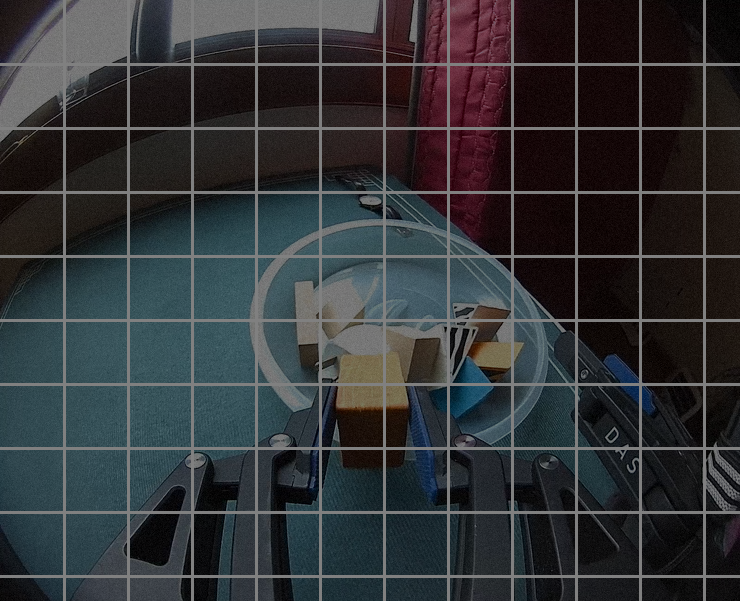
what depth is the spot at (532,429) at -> 174 mm.
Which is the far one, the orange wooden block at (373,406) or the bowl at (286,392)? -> The bowl.
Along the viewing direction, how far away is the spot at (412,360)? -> 163 mm.
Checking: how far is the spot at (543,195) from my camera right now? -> 328 mm.
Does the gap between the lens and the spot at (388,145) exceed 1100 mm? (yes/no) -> No.
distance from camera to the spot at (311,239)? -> 243 mm.
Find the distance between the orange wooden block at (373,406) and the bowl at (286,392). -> 64 mm.
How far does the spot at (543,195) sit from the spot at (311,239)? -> 330 mm.
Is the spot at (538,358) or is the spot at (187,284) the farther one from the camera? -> The spot at (187,284).
